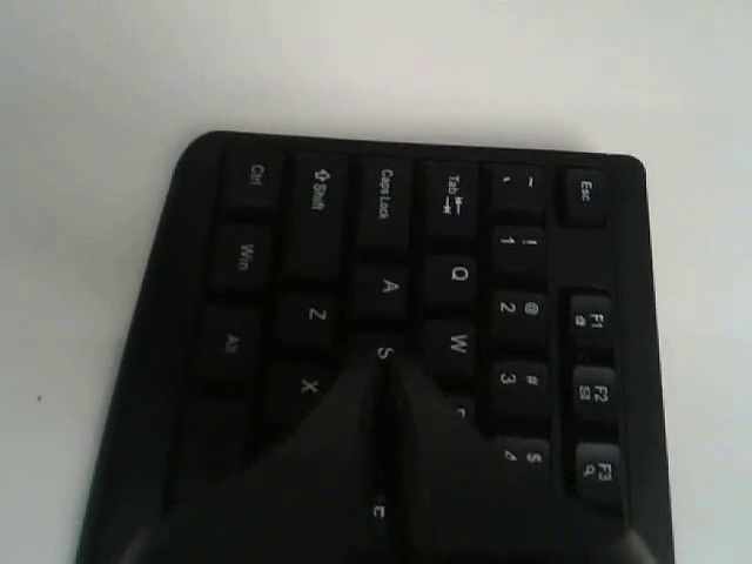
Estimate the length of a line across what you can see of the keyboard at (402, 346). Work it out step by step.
True size: about 14.2 cm
Edge pixels: (125, 347), (656, 346)
Size in pixels = sqrt((656 - 125)^2 + (347 - 346)^2) = 531 px
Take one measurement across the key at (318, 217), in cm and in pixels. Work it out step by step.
True size: about 1.4 cm
Edge pixels: (291, 216), (343, 219)
Size in pixels = sqrt((343 - 291)^2 + (219 - 216)^2) = 52 px
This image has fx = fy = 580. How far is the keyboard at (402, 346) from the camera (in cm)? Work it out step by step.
Distance from the camera = focal length * true size / size in pixels = 580 * 14.2 / 531 = 15.5 cm
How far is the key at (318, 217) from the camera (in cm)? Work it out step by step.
Distance from the camera = focal length * true size / size in pixels = 580 * 1.4 / 52 = 15.6 cm
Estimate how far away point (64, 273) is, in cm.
17.4
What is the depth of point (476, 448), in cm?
7.8
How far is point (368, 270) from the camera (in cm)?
15.8
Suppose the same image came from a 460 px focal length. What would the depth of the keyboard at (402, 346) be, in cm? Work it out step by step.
Distance from the camera = focal length * true size / size in pixels = 460 * 14.2 / 531 = 12.3 cm
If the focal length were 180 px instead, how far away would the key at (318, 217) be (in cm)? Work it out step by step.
Distance from the camera = focal length * true size / size in pixels = 180 * 1.4 / 52 = 4.8 cm
